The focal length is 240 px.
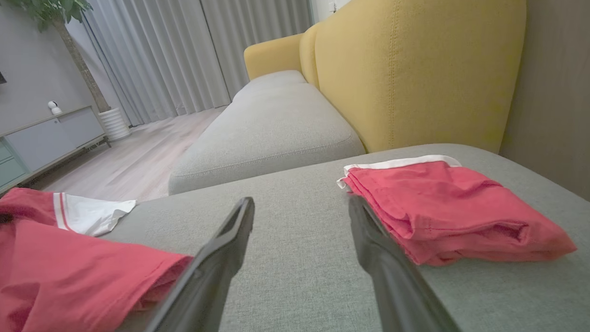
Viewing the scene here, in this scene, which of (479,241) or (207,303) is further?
(479,241)

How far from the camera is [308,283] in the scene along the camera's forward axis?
20.2cm

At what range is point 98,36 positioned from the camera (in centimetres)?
326.2

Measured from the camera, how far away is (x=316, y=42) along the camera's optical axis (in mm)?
1399

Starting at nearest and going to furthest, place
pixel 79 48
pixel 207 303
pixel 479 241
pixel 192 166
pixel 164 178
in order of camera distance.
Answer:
1. pixel 207 303
2. pixel 479 241
3. pixel 192 166
4. pixel 164 178
5. pixel 79 48

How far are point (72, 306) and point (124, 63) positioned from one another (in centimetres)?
425.5

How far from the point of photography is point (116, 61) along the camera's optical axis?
3.415 metres

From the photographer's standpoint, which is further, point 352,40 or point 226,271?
point 352,40

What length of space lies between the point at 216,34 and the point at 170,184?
3.387 metres

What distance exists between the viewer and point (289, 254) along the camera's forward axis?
235 millimetres

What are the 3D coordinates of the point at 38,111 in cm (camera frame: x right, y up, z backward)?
(-261.3, 56.5, -234.8)

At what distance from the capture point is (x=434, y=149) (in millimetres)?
430

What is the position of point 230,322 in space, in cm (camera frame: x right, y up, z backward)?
(-5.4, -12.9, -18.3)

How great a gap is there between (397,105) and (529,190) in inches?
11.88

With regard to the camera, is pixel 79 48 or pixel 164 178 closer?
pixel 164 178

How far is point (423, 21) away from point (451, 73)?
118 millimetres

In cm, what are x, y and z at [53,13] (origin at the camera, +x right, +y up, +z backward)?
(-254.6, 161.8, -245.3)

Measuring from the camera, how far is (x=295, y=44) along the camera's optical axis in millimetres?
2605

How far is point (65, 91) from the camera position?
271.6cm

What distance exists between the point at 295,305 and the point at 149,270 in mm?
142

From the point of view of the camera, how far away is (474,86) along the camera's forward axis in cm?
49.0

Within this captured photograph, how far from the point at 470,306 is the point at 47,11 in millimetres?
3907

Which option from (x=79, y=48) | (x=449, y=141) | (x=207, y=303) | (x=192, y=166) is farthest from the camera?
(x=79, y=48)
